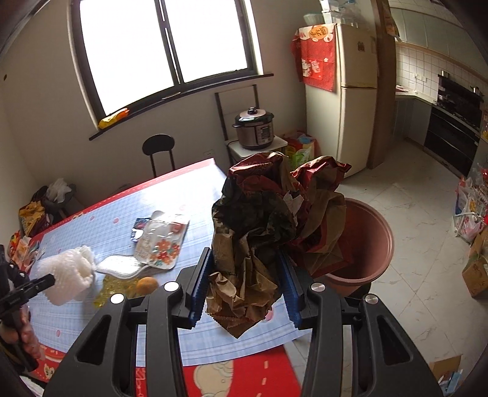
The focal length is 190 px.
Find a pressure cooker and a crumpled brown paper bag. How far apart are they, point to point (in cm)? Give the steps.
Pressure cooker: pixel (254, 128), depth: about 119.5 cm
Crumpled brown paper bag: pixel (268, 231), depth: about 10.6 cm
Difference across the image: about 52.5 cm
Depth difference = 119.5 - 10.6 = 108.9 cm
Distance = sqrt(difference across the image^2 + depth difference^2) = sqrt(52.5^2 + 108.9^2) = 120.9 cm
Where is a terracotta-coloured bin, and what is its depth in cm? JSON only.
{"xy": [375, 244], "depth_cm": 42.9}
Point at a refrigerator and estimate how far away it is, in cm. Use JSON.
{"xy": [342, 100], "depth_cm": 108.9}
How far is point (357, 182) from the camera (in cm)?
153.0
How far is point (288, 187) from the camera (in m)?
0.109
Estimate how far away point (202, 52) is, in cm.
115.2
